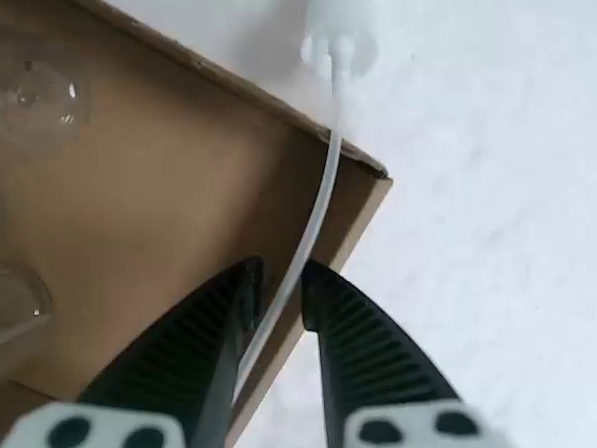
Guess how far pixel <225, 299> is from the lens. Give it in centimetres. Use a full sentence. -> The camera is separated from pixel <225, 299> by 11.9cm.
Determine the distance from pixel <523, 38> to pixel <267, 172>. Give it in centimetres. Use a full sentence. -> The distance from pixel <523, 38> to pixel <267, 172> is 11.2cm.
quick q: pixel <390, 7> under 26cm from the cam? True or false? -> true
